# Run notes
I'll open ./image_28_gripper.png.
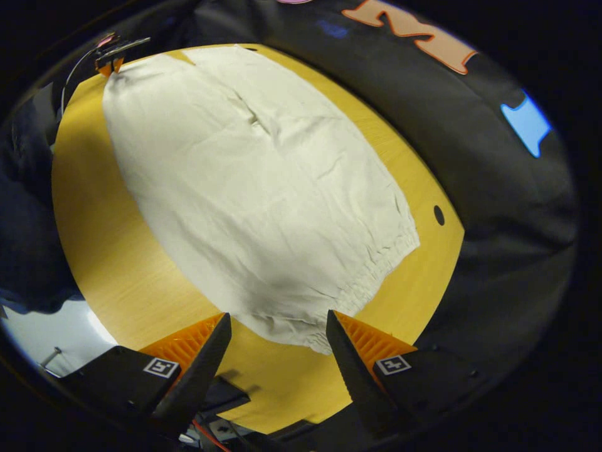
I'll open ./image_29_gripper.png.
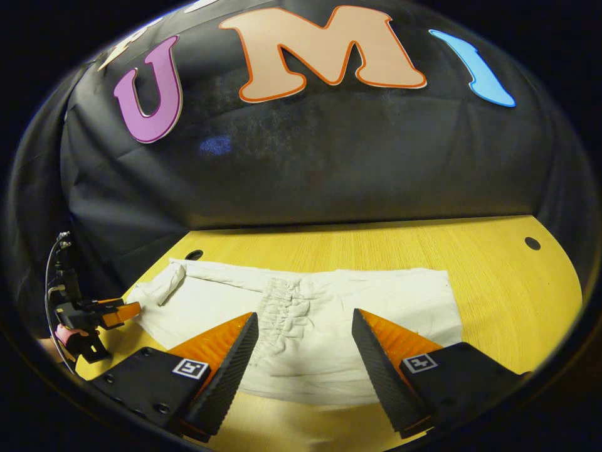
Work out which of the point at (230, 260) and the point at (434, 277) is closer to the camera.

the point at (434, 277)

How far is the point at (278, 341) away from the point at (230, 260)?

27.6 centimeters

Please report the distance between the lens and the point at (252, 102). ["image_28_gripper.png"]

29.7 centimeters

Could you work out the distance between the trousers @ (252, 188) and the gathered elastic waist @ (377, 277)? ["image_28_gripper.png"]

20.6 centimeters

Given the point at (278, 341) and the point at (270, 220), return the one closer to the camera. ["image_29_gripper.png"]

the point at (278, 341)

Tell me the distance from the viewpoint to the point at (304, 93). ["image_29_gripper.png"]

29.2 centimeters

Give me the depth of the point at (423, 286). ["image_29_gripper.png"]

24.3 centimeters

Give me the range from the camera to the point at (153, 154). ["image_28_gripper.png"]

19.6 centimeters

